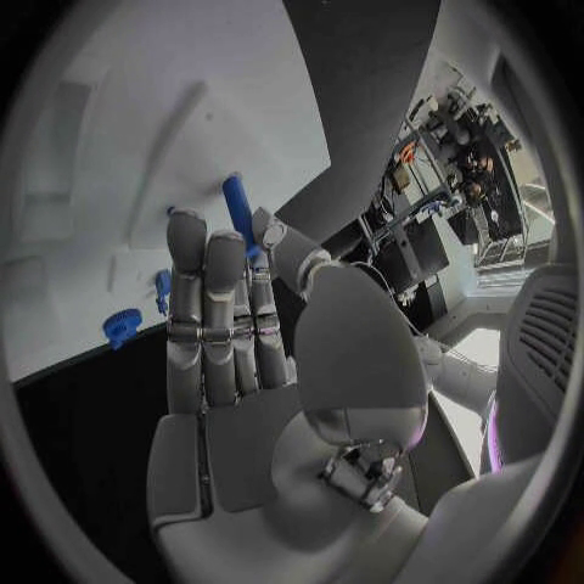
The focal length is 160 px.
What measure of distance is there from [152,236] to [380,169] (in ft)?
1.216

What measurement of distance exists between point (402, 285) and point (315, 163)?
1.161 meters

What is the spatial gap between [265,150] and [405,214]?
1.093 m

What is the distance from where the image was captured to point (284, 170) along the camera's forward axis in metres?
0.144

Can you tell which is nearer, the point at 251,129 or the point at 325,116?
the point at 251,129

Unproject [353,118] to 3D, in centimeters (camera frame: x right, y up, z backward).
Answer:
(6.8, 14.2, -12.4)

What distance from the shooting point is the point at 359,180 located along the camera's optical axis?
0.874ft

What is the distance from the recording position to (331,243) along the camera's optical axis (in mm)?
1207

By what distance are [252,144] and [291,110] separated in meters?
0.034

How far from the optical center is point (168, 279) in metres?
0.149

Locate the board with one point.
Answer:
(122, 146)

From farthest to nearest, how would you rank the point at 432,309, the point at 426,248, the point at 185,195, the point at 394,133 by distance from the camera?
the point at 432,309 > the point at 426,248 > the point at 394,133 > the point at 185,195

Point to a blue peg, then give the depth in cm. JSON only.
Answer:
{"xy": [239, 214], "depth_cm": 10.5}

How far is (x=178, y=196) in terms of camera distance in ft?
0.303

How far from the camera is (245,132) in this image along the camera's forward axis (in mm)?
86

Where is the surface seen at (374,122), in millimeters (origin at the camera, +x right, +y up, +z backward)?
(102, 159, -136)

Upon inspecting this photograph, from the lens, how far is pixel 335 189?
256 millimetres

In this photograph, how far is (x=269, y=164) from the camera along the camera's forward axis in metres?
0.125

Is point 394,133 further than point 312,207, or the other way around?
point 312,207
